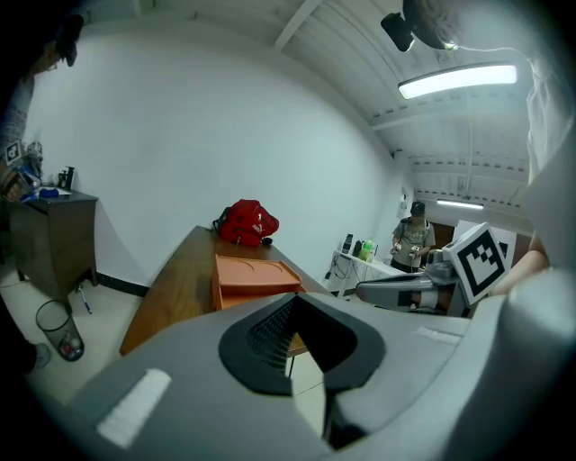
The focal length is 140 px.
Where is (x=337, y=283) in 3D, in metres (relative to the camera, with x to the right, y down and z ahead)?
(0.656, 0.729, 1.721)

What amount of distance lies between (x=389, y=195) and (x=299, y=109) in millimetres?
2062

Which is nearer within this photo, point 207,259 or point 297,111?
point 207,259

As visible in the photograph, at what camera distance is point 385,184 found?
203.0 centimetres

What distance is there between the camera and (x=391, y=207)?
2031 millimetres

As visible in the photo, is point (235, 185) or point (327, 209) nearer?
point (235, 185)

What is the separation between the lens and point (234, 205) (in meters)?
0.845

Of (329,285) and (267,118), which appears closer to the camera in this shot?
(267,118)

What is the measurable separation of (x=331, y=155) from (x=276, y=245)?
1.120 m

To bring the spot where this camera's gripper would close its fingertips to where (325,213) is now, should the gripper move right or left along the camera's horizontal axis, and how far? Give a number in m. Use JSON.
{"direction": "right", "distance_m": 0.382}

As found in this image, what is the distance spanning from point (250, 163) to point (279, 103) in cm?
64.3

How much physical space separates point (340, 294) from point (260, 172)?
1752 mm

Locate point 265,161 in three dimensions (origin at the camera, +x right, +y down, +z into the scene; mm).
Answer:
(-194, -557, 1033)

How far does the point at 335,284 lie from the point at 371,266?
0.648 m

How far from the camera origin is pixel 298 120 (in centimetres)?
107.5

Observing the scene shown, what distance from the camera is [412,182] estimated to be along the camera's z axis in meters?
2.288

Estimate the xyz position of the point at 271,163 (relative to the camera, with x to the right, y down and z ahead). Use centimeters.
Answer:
(-15.2, -55.2, 105.9)

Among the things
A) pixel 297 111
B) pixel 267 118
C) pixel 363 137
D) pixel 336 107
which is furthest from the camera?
pixel 363 137

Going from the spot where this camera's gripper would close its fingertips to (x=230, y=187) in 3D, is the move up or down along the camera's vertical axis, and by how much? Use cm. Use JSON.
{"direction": "up", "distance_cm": 37.0}

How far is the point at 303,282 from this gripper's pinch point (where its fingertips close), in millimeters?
474

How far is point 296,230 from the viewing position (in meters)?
1.310

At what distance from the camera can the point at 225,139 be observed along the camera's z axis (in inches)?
33.37

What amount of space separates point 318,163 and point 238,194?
836 mm

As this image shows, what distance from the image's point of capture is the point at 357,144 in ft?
4.961

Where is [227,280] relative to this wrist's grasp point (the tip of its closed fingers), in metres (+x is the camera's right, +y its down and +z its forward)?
(-0.153, 0.065, 0.178)

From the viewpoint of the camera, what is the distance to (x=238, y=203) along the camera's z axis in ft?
2.804

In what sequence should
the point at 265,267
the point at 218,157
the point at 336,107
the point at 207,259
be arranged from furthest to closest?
the point at 336,107 → the point at 218,157 → the point at 207,259 → the point at 265,267
